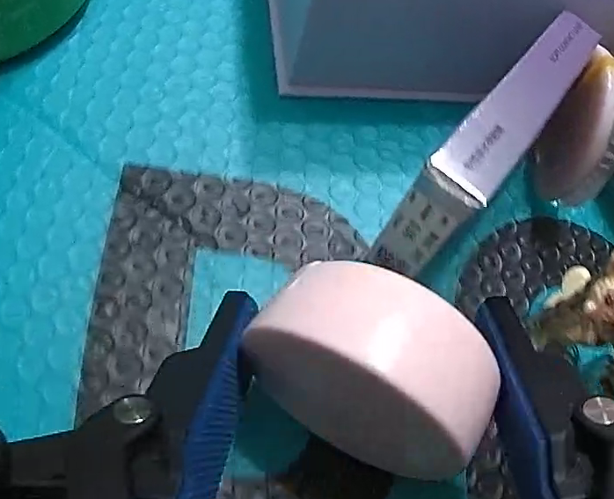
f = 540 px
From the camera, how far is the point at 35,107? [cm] 15
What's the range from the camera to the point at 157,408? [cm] 8
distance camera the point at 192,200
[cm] 15
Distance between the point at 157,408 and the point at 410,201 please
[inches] 3
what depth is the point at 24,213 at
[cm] 14
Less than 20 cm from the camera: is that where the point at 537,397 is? yep
